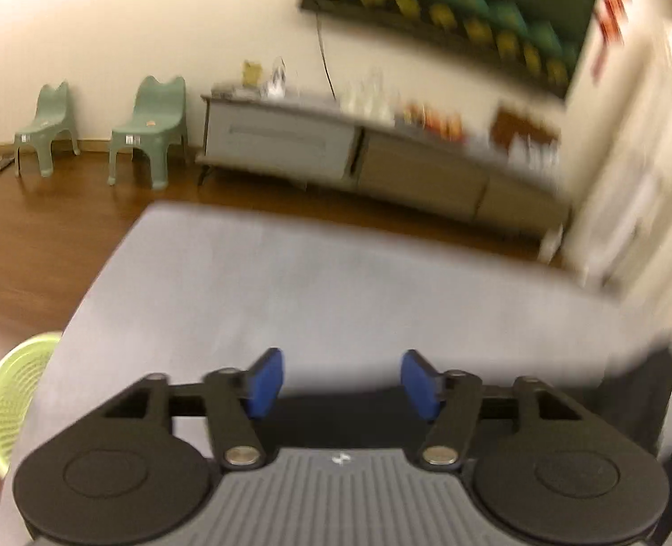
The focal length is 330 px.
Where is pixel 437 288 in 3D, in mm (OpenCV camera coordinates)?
(150, 23, 473)

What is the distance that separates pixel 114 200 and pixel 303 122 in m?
0.863

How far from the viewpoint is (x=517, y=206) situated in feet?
4.391

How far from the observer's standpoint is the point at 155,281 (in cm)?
32.9

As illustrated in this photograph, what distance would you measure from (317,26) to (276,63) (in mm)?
252

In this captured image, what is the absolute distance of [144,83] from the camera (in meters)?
1.207

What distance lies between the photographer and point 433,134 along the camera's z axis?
1272mm

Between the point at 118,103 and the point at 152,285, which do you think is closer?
the point at 152,285

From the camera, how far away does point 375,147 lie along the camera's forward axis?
1.203 metres

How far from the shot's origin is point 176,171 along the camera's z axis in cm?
138.3

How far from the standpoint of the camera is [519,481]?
1.85 inches

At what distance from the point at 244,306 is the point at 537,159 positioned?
1.603m

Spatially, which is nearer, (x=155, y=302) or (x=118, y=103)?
(x=155, y=302)

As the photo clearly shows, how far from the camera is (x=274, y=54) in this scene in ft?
4.004

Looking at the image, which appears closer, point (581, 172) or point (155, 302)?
point (155, 302)

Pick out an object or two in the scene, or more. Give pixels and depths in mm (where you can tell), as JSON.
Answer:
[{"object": "grey table", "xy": [296, 281], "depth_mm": 399}, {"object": "light green mesh basket", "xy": [14, 397]}]

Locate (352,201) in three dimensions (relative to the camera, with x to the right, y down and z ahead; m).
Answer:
(0.075, -0.324, 1.474)

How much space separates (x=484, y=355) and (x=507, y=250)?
4.202 feet
